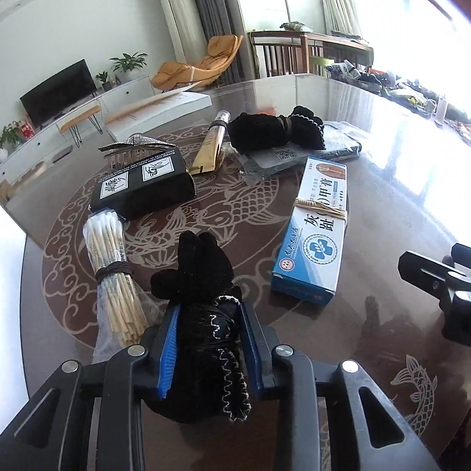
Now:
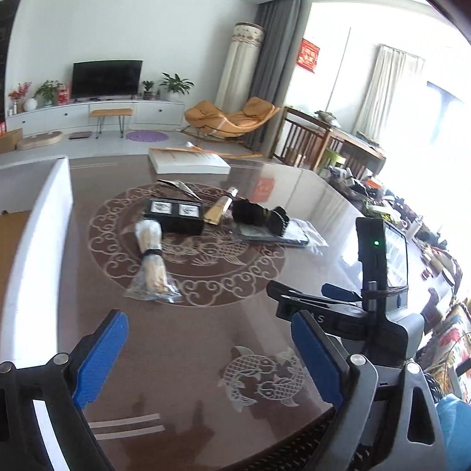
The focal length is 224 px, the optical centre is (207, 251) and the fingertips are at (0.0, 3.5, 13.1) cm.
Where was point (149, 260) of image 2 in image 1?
[104, 288]
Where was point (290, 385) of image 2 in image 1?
[418, 421]
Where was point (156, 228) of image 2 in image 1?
[107, 223]
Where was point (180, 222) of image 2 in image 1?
[154, 192]
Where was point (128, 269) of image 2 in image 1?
[93, 310]
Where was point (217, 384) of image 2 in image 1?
out of view
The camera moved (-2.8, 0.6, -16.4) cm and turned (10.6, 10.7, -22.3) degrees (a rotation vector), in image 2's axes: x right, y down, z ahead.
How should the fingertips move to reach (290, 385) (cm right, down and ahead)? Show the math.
Match in image 1: (418, 421)
Lens distortion: too large to triangulate
Estimated depth ≈ 21.8 cm
Right of the camera ≈ 9.9 cm
Down from the camera ≈ 15.8 cm
From the fingertips = (right, down, depth) − fingertips = (9.9, 15.8, 21.8) − (0.0, 3.5, 13.1) = (9.9, 12.3, 8.7) cm
Between the fingers? no
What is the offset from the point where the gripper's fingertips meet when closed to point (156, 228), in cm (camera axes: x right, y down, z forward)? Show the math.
Match in image 1: (107, 223)
Lens distortion: small
With the camera's turn undone = (107, 223) rotated by (-10.6, -10.7, 22.3) degrees = (68, 216)
Disparity in x = 68 − 156 = -88 px
Pixels from centre = 68 − 207 = -139 px
Depth = (focal length × move right − pixels from centre × move ahead) / disparity = (224 × (-2.8) − (-139) × (-16.4)) / (-88) = (-627.2 − 2279.6) / (-88) = -2906.8 / (-88) = 33.0 cm
Right of the camera ≈ -7.6 cm
Down from the camera ≈ -3.6 cm
From the fingertips = (right, down, depth) − fingertips = (-7.6, -3.6, 33.0) − (0.0, 3.5, 13.1) = (-7.6, -7.1, 19.9) cm
Between the fingers? no
